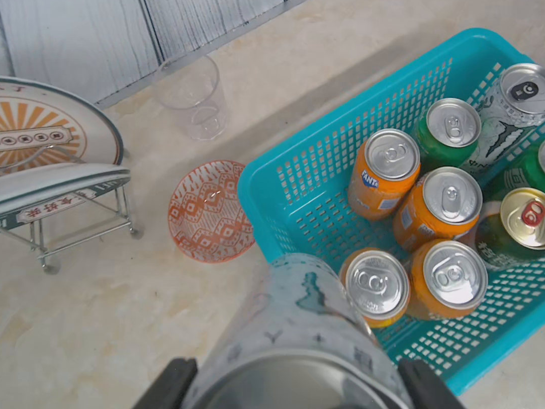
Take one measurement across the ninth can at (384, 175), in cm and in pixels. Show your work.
Physical span: about 5.7 cm
Edge pixels: (356, 161), (410, 188)
Span in pixels = sqrt((410 - 356)^2 + (188 - 161)^2) = 60 px
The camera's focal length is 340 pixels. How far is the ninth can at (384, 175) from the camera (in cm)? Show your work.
Depth = focal length * physical span / span in pixels = 340 * 5.7 / 60 = 32.3 cm
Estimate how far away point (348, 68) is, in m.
0.507
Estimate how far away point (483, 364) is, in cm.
27.2
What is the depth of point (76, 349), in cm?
39.3
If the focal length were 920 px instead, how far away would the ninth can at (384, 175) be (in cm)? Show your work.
Depth = focal length * physical span / span in pixels = 920 * 5.7 / 60 = 87.4 cm
